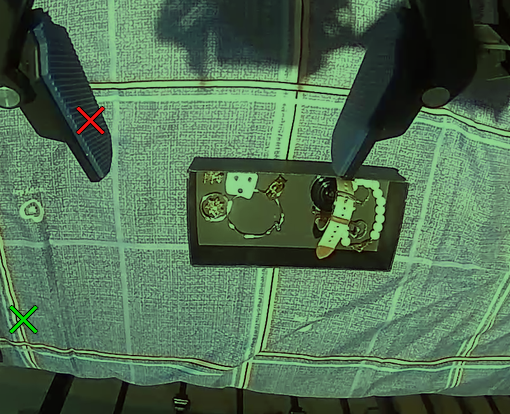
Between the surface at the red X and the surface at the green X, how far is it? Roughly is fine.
17 inches
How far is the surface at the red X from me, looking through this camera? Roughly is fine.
4 inches
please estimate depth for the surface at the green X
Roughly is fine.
16 inches
